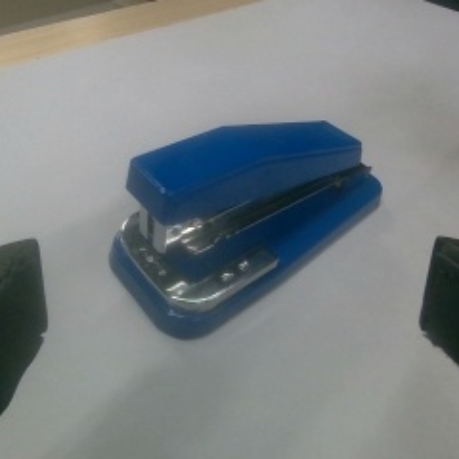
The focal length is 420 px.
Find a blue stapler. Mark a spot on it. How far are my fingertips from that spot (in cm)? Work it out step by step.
Where the fingertips would meet: pixel (225, 257), depth: about 11.4 cm
Blue stapler: pixel (249, 192), depth: about 14.7 cm
Ahead = object depth - fingertip depth = 14.7 - 11.4 = 3.3 cm
Right of the fingertips: about 1.2 cm
Down from the fingertips: about -2.1 cm
Straight-line distance = sqrt(ahead^2 + right^2 + down^2) = sqrt(3.3^2 + 1.2^2 + (-2.1)^2) = 4.1 cm
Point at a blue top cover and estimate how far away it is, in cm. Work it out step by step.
Pixel: (238, 163)
Edge pixels: (230, 126), (254, 197)
Apparent size = sqrt((254 - 230)^2 + (197 - 126)^2) = 75 px
Actual size: about 2.7 cm
Distance = focal length * actual size / apparent size = 420 * 2.7 / 75 = 15.1 cm
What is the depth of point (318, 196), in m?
0.185
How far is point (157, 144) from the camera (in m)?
0.233
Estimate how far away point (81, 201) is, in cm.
19.8
